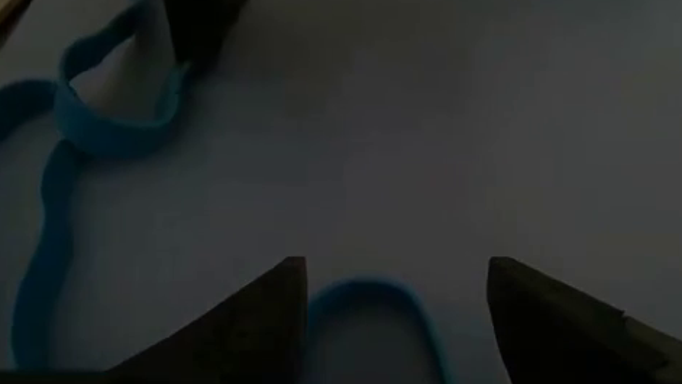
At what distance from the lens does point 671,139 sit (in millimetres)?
165

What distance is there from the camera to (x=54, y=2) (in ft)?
0.79

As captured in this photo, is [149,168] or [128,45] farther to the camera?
[128,45]

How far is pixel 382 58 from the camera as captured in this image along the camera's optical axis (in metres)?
0.20

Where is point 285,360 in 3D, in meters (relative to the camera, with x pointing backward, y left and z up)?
(-0.085, 0.010, -0.030)

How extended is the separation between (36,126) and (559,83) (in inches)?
8.17

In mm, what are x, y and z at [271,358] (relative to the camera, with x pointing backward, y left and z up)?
(-77, 11, -27)

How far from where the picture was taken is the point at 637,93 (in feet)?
0.59

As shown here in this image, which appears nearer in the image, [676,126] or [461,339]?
[461,339]

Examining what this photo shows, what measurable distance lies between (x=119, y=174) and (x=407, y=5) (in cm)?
14.8

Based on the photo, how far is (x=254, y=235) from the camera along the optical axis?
15.3cm

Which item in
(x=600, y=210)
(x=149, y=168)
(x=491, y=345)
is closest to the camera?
(x=491, y=345)

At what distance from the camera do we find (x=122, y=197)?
166 mm

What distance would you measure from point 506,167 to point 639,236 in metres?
0.05

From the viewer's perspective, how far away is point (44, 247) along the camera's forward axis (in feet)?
0.47

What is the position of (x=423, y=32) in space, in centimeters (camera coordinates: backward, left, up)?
(-21.0, -3.7, 7.1)

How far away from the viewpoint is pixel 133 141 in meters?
0.17

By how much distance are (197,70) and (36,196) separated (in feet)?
0.26

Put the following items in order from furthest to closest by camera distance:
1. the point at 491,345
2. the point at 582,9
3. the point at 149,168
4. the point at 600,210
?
the point at 582,9 → the point at 149,168 → the point at 600,210 → the point at 491,345

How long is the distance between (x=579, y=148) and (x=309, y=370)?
120 mm

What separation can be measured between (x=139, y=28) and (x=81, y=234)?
0.11 meters

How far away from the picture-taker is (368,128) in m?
0.18
